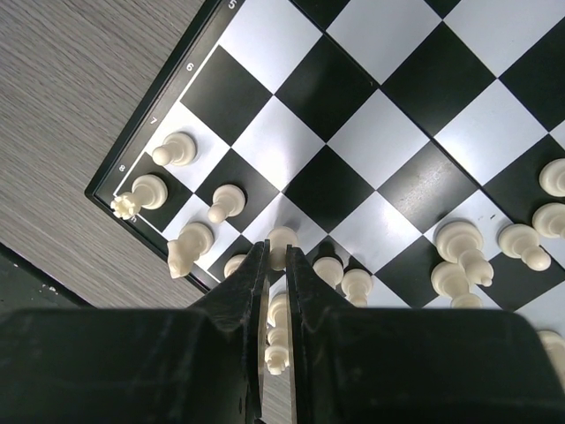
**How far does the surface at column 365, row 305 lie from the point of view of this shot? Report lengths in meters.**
0.162 meters

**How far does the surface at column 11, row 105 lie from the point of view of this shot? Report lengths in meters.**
0.191 meters

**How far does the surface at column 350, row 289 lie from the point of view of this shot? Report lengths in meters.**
0.169 meters

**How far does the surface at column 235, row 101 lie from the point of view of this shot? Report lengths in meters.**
0.154 meters

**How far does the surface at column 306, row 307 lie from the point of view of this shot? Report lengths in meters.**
0.079 meters

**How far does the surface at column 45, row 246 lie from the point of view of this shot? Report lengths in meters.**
0.223 meters

